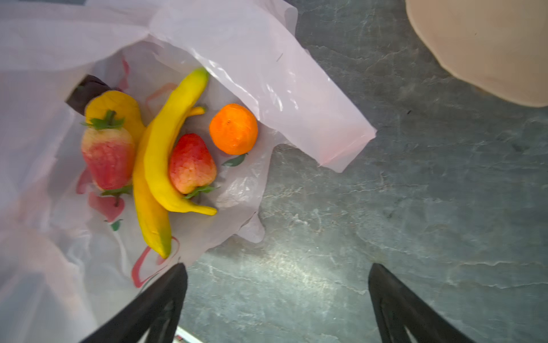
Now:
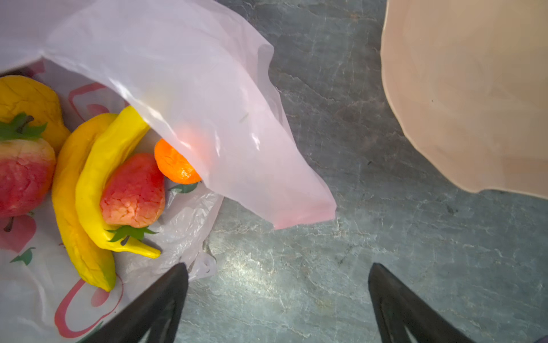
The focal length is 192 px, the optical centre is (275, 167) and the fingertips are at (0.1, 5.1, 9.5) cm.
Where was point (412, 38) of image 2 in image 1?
out of view
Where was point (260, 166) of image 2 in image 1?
[298, 97]
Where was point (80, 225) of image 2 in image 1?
[149, 191]
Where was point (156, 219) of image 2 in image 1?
[213, 178]
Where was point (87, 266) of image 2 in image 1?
[149, 229]
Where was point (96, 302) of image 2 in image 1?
[159, 262]
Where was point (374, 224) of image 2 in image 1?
[422, 174]
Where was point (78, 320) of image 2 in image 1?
[145, 274]
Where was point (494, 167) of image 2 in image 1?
out of view
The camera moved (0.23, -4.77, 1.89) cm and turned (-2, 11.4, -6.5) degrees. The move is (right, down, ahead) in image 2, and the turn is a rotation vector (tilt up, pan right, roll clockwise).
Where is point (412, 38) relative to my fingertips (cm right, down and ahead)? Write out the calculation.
Same point in image 1: out of view, so can't triangulate
Depth by eye ≈ 21.4 cm
Right of the camera ≈ 15.3 cm
Down from the camera ≈ -13.4 cm
From the fingertips = (right, down, depth) − fingertips = (15.3, -13.4, 21.4) − (0.1, 5.1, 9.5) = (15.2, -18.5, 11.9) cm
If I closed now, would that point be between the fingertips? no
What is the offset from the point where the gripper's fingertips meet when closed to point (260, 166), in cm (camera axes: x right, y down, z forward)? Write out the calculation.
Same point in image 1: (298, 97)
Lens distortion: small, but non-square pixels can throw off triangulation
Depth by eye ≈ 11.9 cm
Right of the camera = (x − centre x) × depth ÷ focal length = (260 − 275) × 11.9 ÷ 192 = -0.9 cm
Down from the camera = (y − centre y) × depth ÷ focal length = (166 − 167) × 11.9 ÷ 192 = -0.1 cm
From the fingertips = (right, down, depth) − fingertips = (-0.9, -0.1, 11.9) − (0.1, 5.1, 9.5) = (-1.0, -5.2, 2.4) cm
If I closed now, would that point be between the fingertips? no
